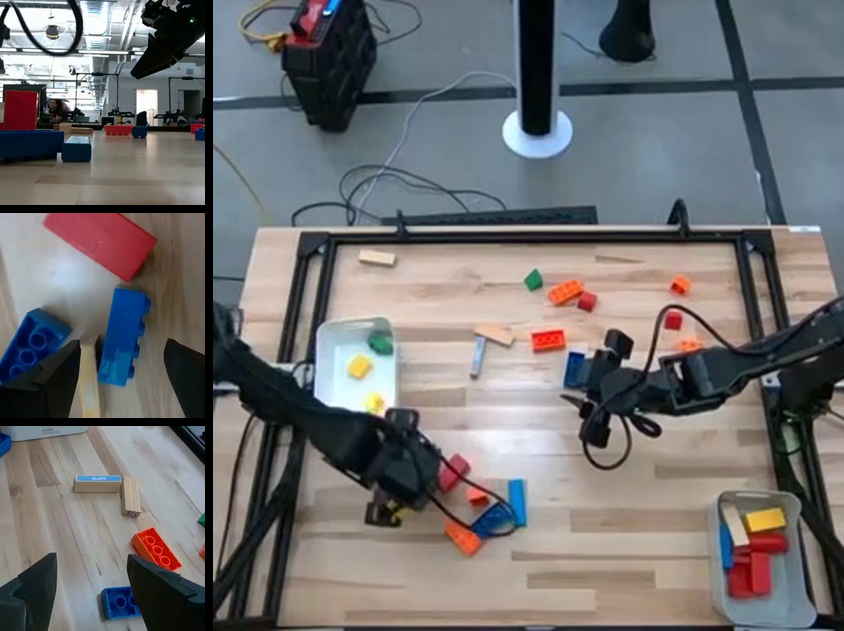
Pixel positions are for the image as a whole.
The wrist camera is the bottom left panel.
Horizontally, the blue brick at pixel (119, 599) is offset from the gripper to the right.
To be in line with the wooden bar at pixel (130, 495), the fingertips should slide 75 mm right.
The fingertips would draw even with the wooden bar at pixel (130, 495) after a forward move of 200 mm.
